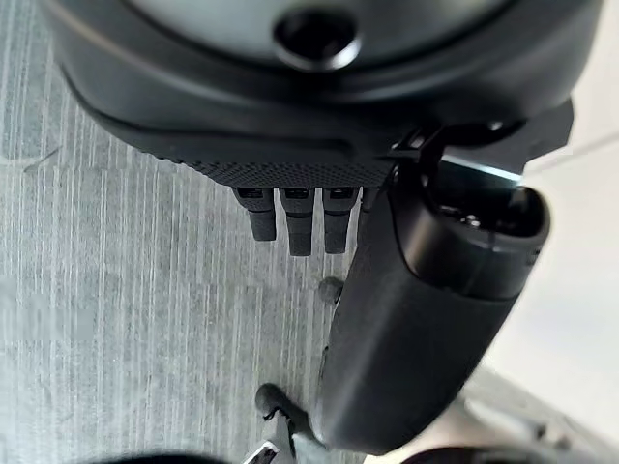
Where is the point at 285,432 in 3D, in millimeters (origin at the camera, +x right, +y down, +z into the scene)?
(-67, 344, 532)

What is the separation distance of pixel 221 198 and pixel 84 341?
16.33 inches

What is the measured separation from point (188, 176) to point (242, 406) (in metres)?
0.477

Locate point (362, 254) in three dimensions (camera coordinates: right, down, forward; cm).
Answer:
(1.0, 0.3, 7.3)

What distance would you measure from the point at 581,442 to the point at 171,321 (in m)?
0.646

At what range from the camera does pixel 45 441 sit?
2.028 feet

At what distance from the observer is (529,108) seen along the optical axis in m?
0.050

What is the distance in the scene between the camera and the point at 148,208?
59.7 centimetres

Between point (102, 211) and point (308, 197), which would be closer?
point (308, 197)

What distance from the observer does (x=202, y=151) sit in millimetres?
64

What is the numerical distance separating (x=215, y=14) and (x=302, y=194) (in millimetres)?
100

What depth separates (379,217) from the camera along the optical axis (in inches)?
2.60

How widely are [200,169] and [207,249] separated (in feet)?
1.811

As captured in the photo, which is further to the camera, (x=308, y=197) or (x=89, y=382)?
(x=89, y=382)

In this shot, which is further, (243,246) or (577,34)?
(243,246)

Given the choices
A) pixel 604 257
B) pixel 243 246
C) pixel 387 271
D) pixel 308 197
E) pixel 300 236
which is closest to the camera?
pixel 387 271

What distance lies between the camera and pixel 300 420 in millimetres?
583

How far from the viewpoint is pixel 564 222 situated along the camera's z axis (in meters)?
0.359

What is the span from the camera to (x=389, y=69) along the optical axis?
0.150ft

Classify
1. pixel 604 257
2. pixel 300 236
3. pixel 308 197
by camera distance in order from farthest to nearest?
1. pixel 604 257
2. pixel 300 236
3. pixel 308 197

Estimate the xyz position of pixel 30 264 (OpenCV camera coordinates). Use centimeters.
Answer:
(-61.5, 4.5, 61.3)

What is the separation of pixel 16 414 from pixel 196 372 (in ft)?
1.389

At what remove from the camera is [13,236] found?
614mm
